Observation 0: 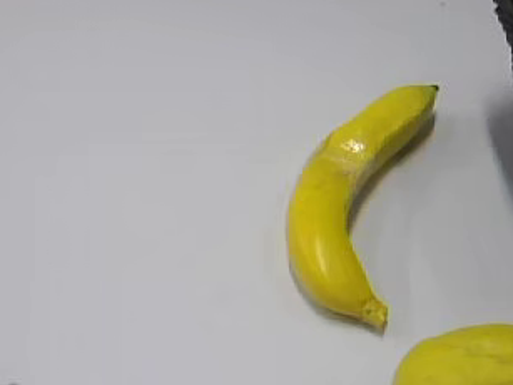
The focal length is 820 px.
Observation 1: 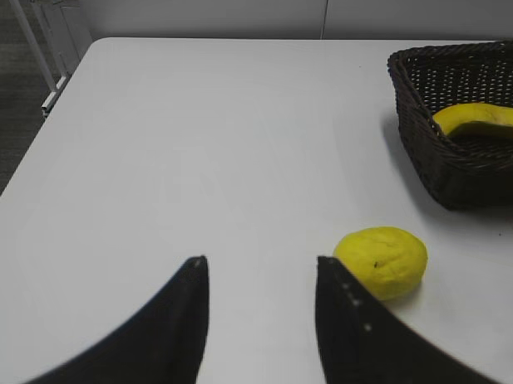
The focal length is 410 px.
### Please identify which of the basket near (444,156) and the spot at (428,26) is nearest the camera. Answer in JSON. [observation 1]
{"value": "basket near (444,156)"}

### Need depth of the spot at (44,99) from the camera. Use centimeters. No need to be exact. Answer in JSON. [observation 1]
{"value_cm": 183}

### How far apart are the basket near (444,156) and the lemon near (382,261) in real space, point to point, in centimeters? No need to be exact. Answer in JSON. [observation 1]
{"value_cm": 12}

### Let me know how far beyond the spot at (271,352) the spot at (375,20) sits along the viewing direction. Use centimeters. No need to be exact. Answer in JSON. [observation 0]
{"value_cm": 23}

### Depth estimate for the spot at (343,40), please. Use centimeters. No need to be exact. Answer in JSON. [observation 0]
{"value_cm": 65}

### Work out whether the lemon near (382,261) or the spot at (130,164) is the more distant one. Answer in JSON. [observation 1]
{"value": "spot at (130,164)"}

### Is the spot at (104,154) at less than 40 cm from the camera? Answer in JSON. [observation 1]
{"value": false}

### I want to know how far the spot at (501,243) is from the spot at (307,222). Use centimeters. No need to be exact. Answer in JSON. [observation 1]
{"value_cm": 20}

